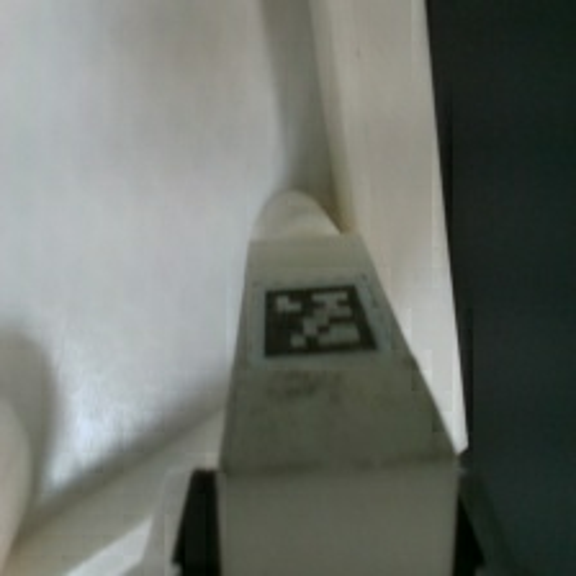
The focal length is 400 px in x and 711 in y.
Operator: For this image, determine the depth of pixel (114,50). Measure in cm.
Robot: around 12.8 cm
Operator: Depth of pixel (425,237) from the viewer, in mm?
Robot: around 125 mm
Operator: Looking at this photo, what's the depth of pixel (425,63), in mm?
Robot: around 116 mm
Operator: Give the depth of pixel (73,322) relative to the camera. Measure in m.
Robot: around 0.140 m
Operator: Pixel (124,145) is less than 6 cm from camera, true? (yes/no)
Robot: no
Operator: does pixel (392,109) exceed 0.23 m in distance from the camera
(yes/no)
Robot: no
